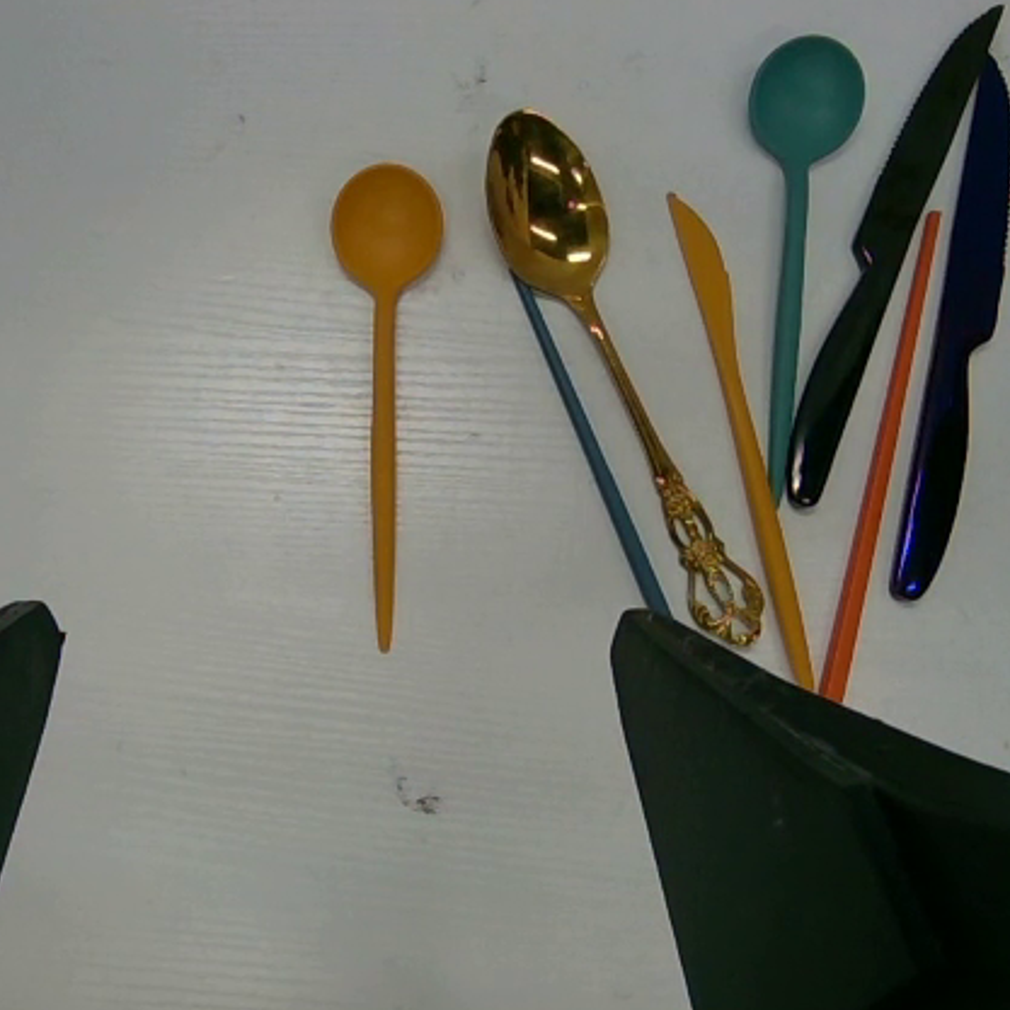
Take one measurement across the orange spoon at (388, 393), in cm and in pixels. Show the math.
True size ≈ 17.6 cm
Endpoints: (388, 163), (388, 650)
Apparent size = 650 - 163 = 487 px
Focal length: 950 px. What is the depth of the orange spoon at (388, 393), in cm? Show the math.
Depth = focal length × true size / apparent size = 950 × 17.6 / 487 = 34.3 cm
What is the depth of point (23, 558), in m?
0.346
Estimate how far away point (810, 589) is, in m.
0.327
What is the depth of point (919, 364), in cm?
33.9
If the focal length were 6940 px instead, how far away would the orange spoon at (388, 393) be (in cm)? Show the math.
Depth = focal length × true size / apparent size = 6940 × 17.6 / 487 = 250.8 cm
